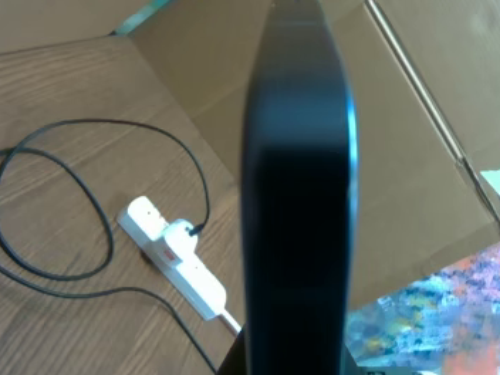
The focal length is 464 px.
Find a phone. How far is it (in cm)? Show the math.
Pixel: (300, 193)
Edges: (242, 210), (355, 210)
Span in pixels = 355 - 242 = 113 px
Real span ~ 1.2 cm
Distance from the camera = focal length * real span / span in pixels = 464 * 1.2 / 113 = 4.9 cm
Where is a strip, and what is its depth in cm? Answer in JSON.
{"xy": [199, 286], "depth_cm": 66.8}
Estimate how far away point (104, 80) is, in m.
0.785
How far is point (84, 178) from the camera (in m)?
0.618
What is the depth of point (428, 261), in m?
1.065
